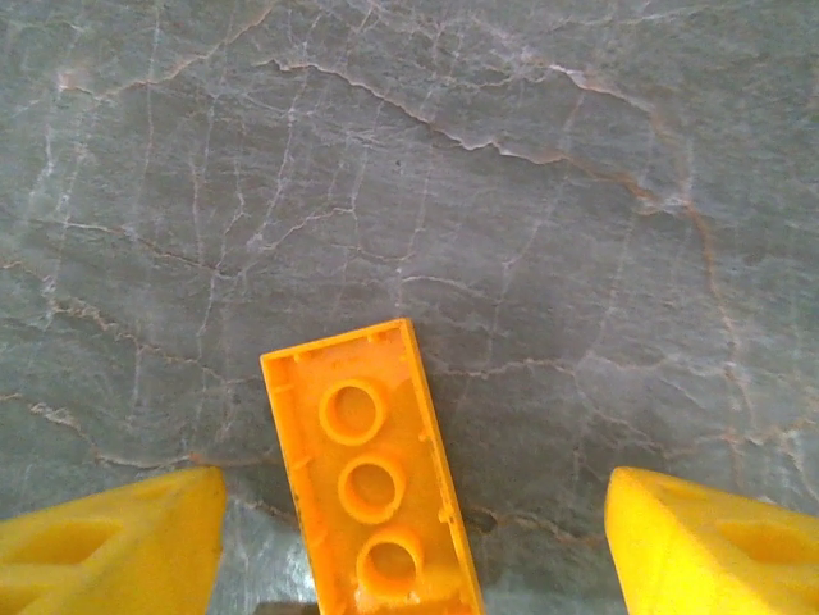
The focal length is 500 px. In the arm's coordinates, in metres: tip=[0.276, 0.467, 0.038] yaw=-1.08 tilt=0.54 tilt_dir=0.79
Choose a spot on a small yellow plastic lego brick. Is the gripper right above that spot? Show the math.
Small yellow plastic lego brick: pixel (367, 470)
Spot straight below the gripper: (423, 479)
Offset right in the picture ~ -0.012 m
Offset up in the picture ~ 0.001 m
Picture right, in the arm's axes = (cos(yaw), sin(yaw)) = (cos(-1.08), sin(-1.08)) = (0.471, -0.882)
Picture up, in the arm's axes = (-sin(yaw), cos(yaw)) = (0.882, 0.471)
Move = offset right * picture right + offset up * picture up = -0.012 * (0.471, -0.882) + 0.001 * (0.882, 0.471) = (-0.005, 0.011) m
Target = tip + move = (0.276, 0.467) + (-0.005, 0.011) = (0.271, 0.478) m
Length of the move = sqrt((-0.005)**2 + 0.011**2) = 0.012 m
Lined up (within 0.02 m)? 0.012 < 0.02, so yes
